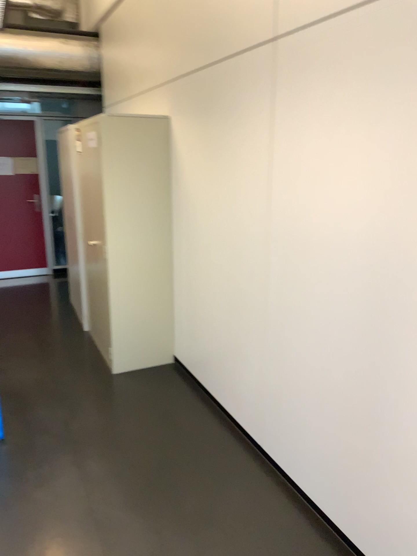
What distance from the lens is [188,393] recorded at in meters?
3.25

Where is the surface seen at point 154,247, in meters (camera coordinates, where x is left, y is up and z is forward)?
(0.41, 0.18, 3.53)

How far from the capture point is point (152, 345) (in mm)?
3721

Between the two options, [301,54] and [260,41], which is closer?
[301,54]

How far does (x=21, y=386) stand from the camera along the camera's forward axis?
3309 mm

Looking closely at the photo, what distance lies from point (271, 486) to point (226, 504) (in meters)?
0.26

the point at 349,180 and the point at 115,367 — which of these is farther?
the point at 115,367

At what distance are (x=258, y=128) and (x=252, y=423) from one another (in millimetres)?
1563

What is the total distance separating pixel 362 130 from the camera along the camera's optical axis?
1.60m

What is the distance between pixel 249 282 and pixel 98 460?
127cm

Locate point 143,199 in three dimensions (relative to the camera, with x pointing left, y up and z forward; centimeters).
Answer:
(48, 53, 343)

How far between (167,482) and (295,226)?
144cm

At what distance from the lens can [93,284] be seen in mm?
3670

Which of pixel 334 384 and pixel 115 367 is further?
pixel 115 367

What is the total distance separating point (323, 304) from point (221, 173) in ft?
3.40

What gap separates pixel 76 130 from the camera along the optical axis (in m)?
3.60

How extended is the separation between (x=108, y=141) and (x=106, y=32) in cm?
194

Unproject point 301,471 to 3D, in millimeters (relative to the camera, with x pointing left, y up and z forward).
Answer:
(-445, -941, 2188)

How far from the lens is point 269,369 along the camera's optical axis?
7.71 feet

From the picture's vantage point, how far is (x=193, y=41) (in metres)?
2.72

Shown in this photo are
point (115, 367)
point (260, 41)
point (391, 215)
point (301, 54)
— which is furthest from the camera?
point (115, 367)

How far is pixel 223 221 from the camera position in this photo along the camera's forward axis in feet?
8.58

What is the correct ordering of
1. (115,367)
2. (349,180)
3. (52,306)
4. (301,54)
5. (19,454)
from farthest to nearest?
(52,306), (115,367), (19,454), (301,54), (349,180)
